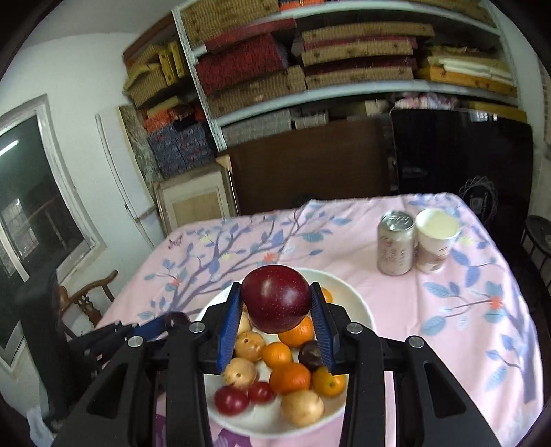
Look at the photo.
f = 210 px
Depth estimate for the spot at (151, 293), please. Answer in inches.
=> That's 17.0 inches.
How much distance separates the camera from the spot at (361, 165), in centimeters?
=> It's roughly 93.6 centimeters from the lens.
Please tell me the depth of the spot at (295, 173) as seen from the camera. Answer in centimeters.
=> Looks like 105.3 centimeters.
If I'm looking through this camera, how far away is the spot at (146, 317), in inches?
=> About 14.6 inches from the camera.
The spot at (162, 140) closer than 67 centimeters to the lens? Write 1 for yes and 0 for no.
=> 0
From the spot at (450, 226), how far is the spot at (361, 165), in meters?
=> I'd say 0.790 meters.
